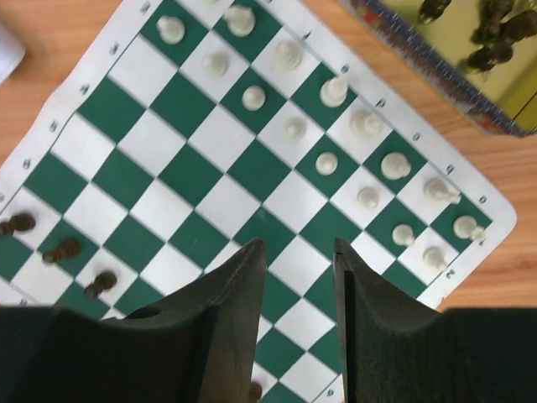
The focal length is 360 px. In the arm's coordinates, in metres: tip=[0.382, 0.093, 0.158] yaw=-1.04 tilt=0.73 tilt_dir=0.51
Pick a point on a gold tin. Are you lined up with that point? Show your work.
Gold tin: pixel (430, 65)
Where the gripper would land if lowered straight down: (302, 200)
Error right in the picture ~ 0.084 m
Error up in the picture ~ 0.093 m
Picture right, in the arm's axes = (cos(yaw), sin(yaw)) = (cos(-1.04), sin(-1.04)) = (0.506, -0.862)
Picture up, in the arm's axes = (-sin(yaw), cos(yaw)) = (0.862, 0.506)
Move = error right * picture right + error up * picture up = 0.084 * (0.506, -0.862) + 0.093 * (0.862, 0.506) = (0.123, -0.025) m
Target = tip + move = (0.382, 0.093) + (0.123, -0.025) = (0.505, 0.068) m
Length of the move = sqrt(0.123**2 + (-0.025)**2) = 0.126 m
Lined up (within 0.02 m)? 0.126 >= 0.02, so no
